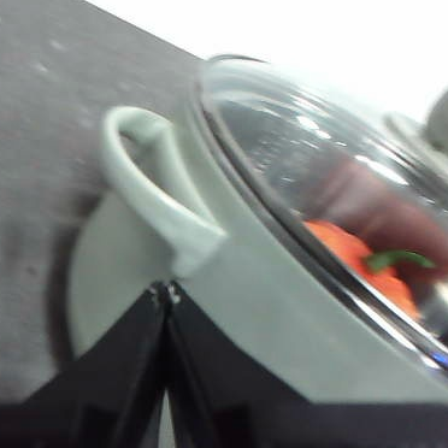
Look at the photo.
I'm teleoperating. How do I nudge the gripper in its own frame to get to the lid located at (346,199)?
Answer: 117 mm right, 59 mm down and 214 mm forward
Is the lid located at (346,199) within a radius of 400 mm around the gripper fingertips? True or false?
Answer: true
